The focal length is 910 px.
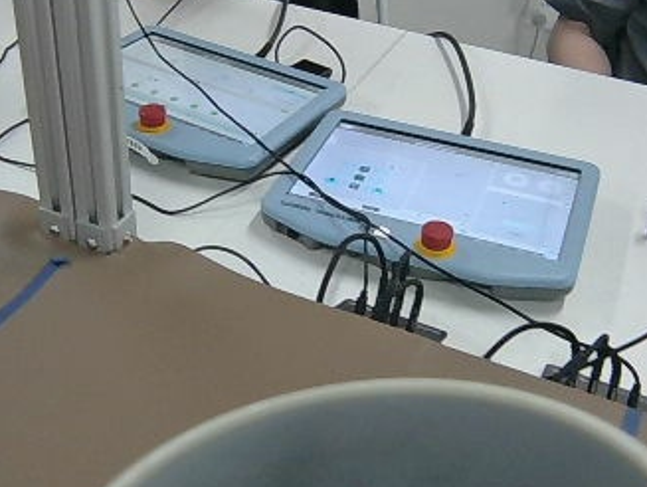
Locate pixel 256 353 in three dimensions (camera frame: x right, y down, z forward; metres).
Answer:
(-0.044, 0.072, 0.602)

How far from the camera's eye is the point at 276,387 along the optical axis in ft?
1.898

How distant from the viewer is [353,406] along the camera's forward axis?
171 millimetres

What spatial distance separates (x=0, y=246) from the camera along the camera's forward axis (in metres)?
0.675

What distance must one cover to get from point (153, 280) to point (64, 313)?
0.220 feet

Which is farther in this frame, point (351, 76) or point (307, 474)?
point (351, 76)

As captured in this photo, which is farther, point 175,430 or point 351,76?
point 351,76

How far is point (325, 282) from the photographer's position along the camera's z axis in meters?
0.748

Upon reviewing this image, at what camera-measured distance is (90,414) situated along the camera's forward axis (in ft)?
1.812

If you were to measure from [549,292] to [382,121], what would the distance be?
0.297m

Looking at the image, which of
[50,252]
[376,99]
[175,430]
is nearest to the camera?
[175,430]

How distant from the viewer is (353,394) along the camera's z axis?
6.71 inches

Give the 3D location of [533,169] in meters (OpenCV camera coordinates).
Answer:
(0.216, -0.077, 0.944)

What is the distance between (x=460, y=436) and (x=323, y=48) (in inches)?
42.28

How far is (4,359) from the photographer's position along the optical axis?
584mm

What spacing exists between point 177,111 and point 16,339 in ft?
1.465

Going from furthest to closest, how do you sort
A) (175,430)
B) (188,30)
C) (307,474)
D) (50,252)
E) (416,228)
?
(188,30) > (416,228) > (50,252) > (175,430) > (307,474)

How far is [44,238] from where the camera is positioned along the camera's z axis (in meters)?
0.683

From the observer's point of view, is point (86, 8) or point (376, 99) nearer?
point (86, 8)

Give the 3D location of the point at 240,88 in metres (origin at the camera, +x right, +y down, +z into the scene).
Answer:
(-0.096, -0.179, 1.049)

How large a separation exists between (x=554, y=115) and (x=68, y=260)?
656 millimetres

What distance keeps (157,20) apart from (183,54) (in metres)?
0.161

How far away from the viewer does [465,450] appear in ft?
0.566
